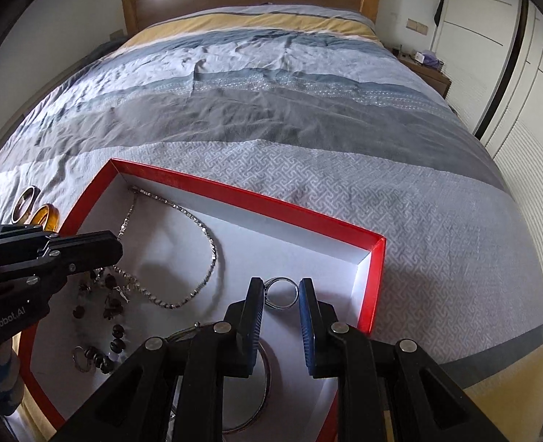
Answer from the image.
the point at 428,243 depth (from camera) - 0.139 meters
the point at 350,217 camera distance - 0.151 meters
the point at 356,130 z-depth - 0.219 meters
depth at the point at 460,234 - 0.142 meters
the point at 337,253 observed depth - 0.128 meters
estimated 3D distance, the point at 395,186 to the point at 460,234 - 0.074 meters
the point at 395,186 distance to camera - 0.170 meters
